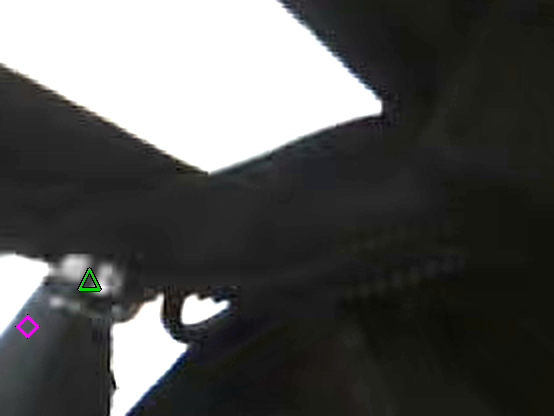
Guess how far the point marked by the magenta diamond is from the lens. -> Roughly 9.6 cm
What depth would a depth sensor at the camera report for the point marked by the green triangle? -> Roughly 10.3 cm
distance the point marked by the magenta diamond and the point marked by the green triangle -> Roughly 0.9 cm
